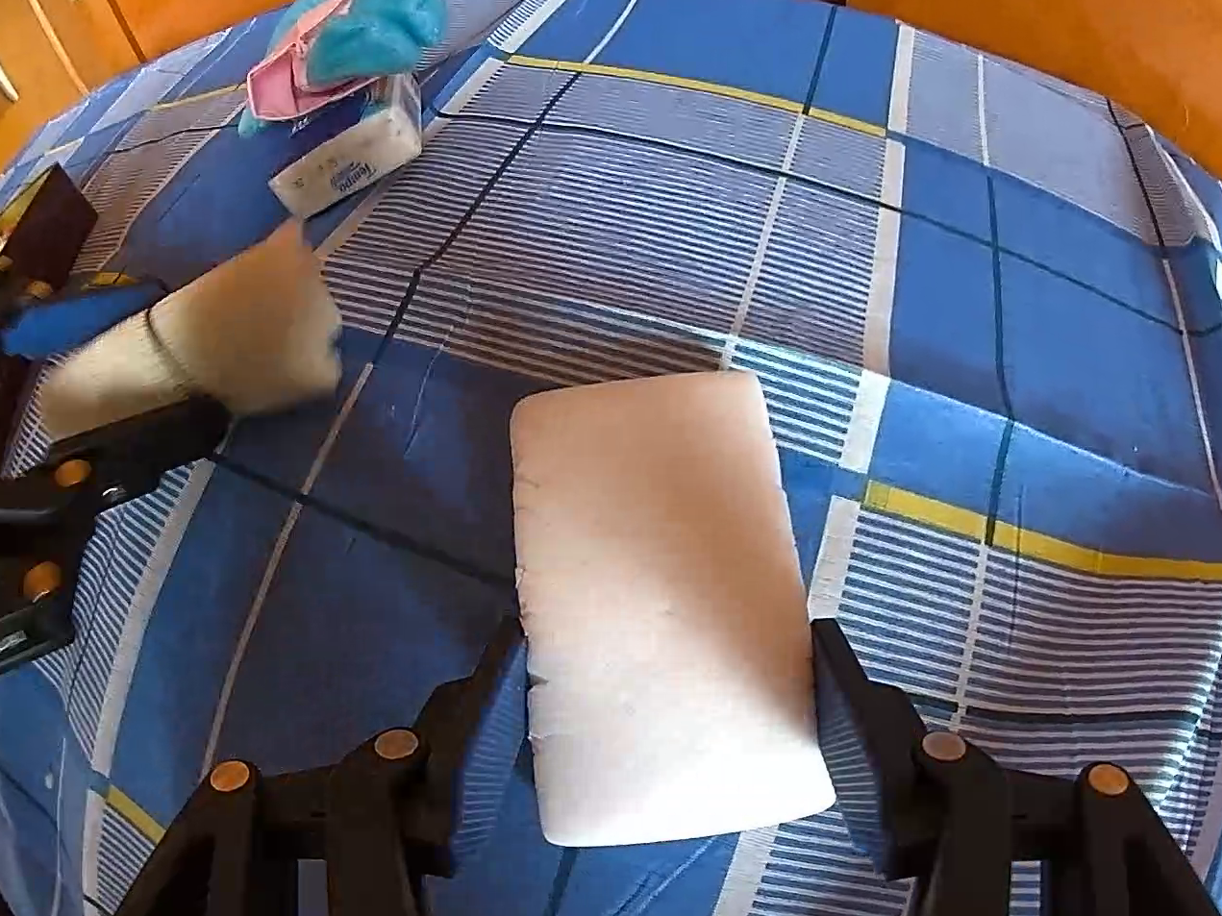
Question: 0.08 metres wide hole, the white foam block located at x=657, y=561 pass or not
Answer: yes

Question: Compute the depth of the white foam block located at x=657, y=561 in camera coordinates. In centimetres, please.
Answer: Estimated at 11.0 centimetres.

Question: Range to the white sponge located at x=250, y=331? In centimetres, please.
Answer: I'd say 11.3 centimetres.

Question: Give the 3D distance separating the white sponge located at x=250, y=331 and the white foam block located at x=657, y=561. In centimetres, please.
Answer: The distance is about 11.0 centimetres.

